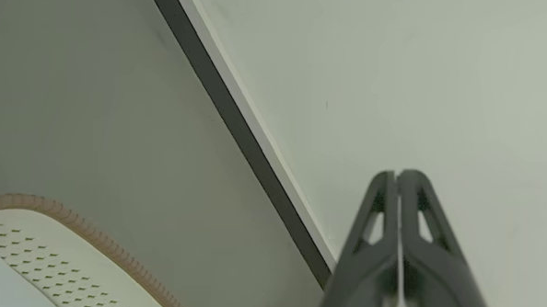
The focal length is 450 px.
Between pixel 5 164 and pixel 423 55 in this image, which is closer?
pixel 5 164

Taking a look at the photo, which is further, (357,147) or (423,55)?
(357,147)

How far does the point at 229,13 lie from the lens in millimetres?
734

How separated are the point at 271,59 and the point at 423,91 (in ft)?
0.825

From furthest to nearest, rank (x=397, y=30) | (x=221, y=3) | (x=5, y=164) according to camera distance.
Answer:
(x=221, y=3)
(x=397, y=30)
(x=5, y=164)

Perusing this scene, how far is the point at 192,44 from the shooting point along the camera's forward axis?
783mm

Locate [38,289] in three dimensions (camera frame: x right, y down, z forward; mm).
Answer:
(-219, 130, 488)

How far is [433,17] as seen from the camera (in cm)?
61.9

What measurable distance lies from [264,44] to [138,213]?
31.3cm

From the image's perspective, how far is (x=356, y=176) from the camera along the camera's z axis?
2.674 feet

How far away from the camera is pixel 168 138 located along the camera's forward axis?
741mm

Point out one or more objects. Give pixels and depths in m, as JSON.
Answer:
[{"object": "basket", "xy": [92, 276], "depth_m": 0.460}]

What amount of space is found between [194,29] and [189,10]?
1.24 inches

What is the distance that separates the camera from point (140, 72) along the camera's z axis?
719mm

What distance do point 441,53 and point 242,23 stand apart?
0.314 m

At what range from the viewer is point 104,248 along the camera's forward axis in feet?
1.418

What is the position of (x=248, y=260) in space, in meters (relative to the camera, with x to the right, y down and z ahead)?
(-0.042, 0.189, 0.828)

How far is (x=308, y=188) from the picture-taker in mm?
870
